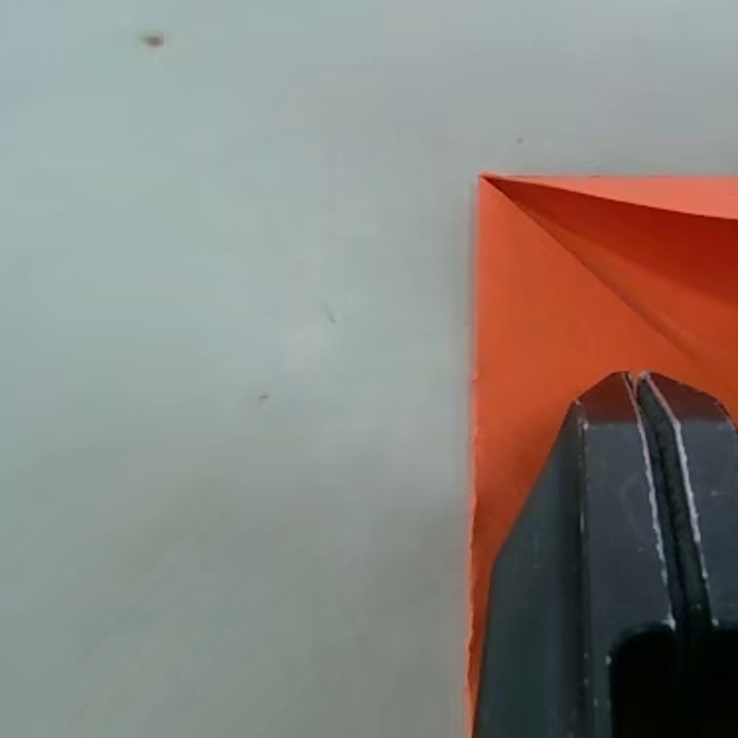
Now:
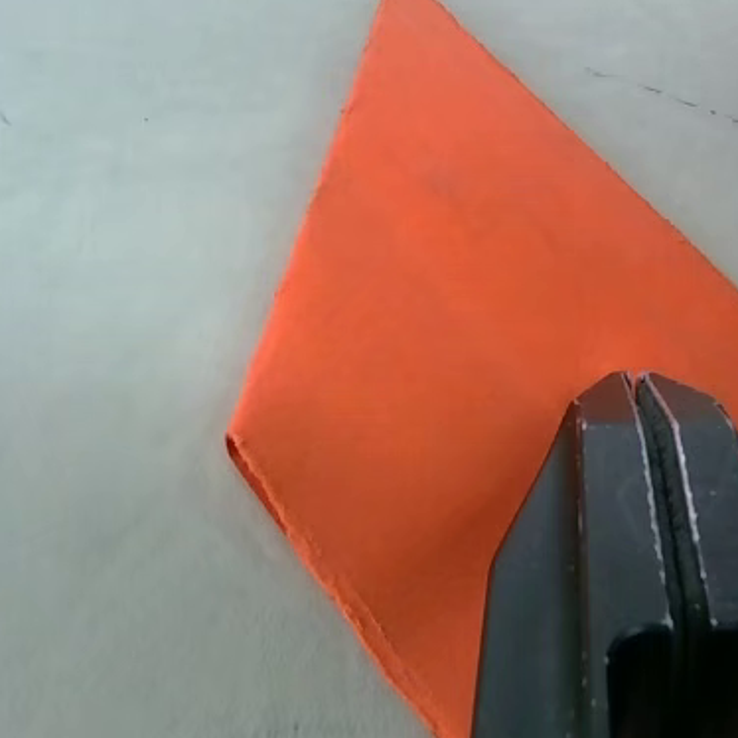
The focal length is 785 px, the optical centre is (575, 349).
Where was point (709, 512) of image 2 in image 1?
on the gripper
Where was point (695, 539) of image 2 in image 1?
on the gripper
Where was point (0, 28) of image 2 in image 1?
[301, 206]
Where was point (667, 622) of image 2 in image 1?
on the gripper
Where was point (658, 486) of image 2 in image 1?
on the gripper
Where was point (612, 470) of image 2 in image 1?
on the gripper
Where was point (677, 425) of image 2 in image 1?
on the gripper
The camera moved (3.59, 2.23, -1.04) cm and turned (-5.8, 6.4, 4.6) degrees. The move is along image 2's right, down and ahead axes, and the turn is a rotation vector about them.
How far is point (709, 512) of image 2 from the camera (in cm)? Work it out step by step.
Same point in image 1: it moves with the camera, so can't triangulate
Depth ≈ 6.5 cm
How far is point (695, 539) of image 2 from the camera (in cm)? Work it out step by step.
Same point in image 1: it moves with the camera, so can't triangulate
Depth ≈ 6.3 cm
